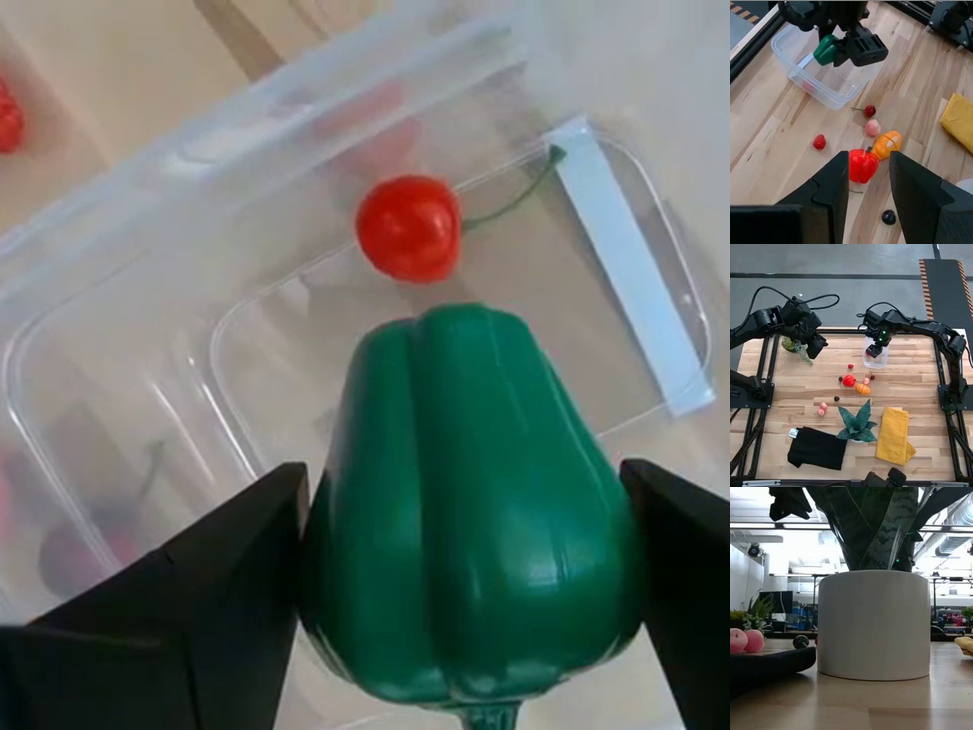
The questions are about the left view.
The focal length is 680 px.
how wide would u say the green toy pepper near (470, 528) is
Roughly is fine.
About 4 cm across.
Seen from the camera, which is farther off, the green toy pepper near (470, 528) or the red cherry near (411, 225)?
Looks like the red cherry.
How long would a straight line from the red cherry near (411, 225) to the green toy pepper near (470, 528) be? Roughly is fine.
It comes to 9 cm.
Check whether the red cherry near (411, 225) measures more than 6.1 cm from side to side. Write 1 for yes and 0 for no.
0
